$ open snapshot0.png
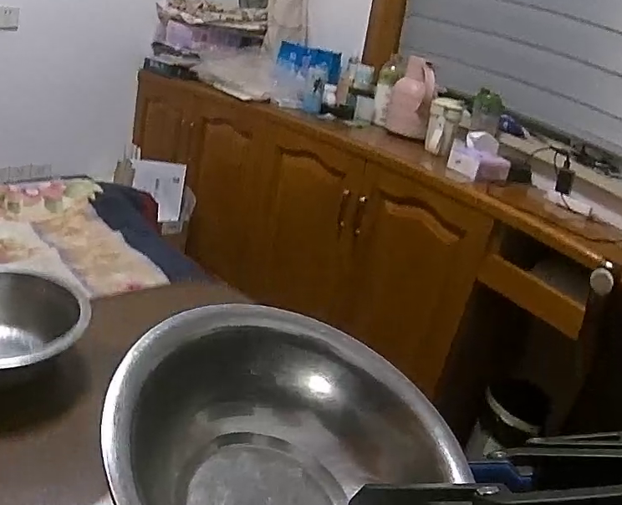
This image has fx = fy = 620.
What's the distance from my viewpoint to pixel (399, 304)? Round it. 5 feet
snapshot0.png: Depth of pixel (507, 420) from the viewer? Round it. 5 feet
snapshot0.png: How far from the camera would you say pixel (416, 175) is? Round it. 5 feet
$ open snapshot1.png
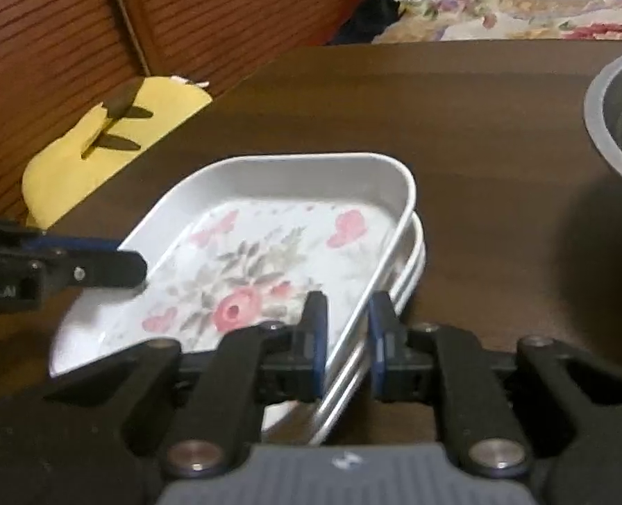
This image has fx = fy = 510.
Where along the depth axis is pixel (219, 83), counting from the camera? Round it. 3 feet
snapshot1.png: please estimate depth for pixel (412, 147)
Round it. 1 foot
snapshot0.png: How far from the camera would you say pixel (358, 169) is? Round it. 5 feet
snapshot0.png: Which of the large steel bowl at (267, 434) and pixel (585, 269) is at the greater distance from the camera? pixel (585, 269)
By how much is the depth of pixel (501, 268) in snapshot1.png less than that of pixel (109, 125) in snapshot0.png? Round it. 7 feet
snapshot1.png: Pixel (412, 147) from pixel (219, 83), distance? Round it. 3 feet
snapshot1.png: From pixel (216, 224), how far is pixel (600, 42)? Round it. 1 foot
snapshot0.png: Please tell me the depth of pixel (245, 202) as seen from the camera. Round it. 6 feet
